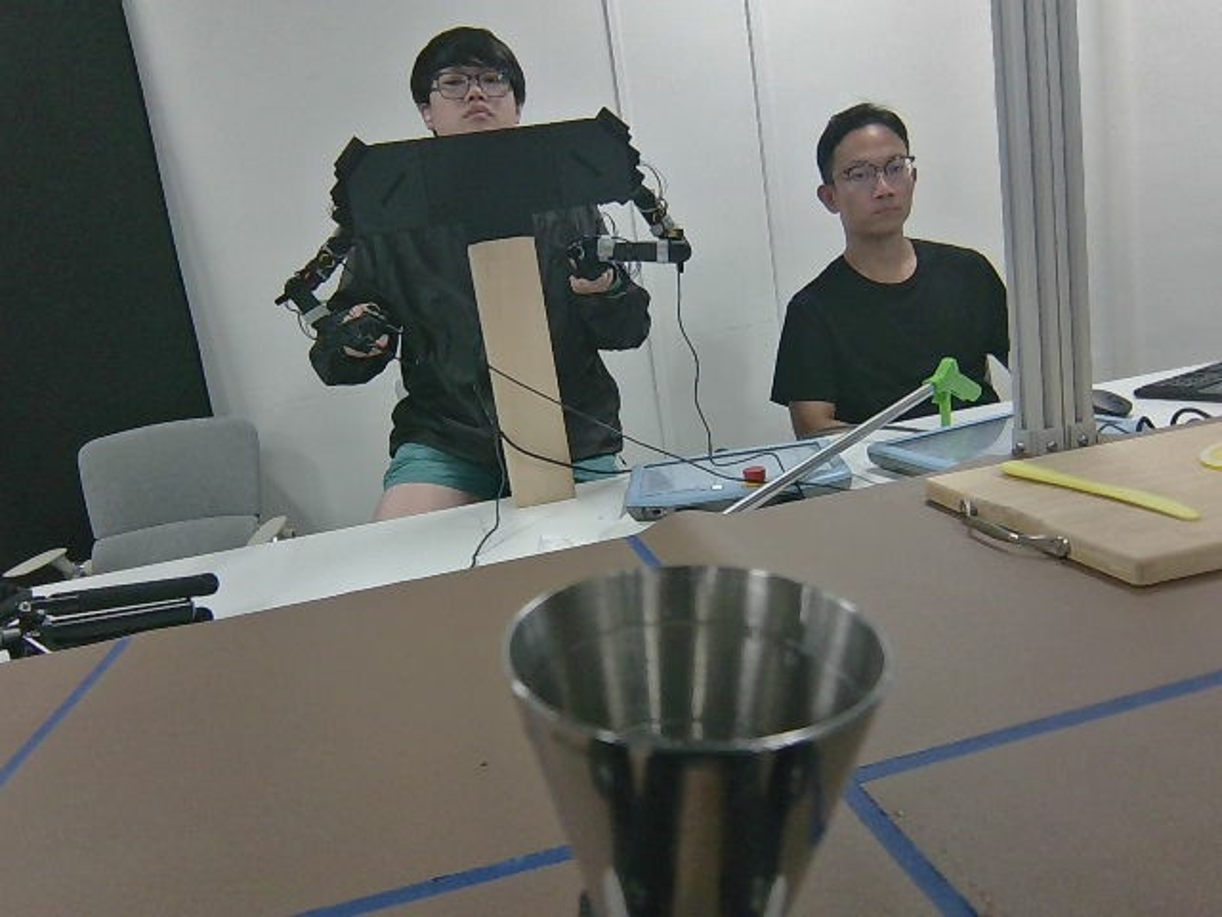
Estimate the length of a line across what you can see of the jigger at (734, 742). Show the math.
Real size ~ 7.3 cm
Endpoints: (533, 742), (860, 742)
Size in pixels = 860 - 533 = 327 px
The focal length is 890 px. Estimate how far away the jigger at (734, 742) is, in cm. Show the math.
Distance from the camera = focal length * real size / size in pixels = 890 * 7.3 / 327 = 19.9 cm
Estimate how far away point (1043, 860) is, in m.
0.304
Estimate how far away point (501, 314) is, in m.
1.300
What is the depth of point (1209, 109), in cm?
227.0
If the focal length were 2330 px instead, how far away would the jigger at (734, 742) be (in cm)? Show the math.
Distance from the camera = focal length * real size / size in pixels = 2330 * 7.3 / 327 = 52.0 cm
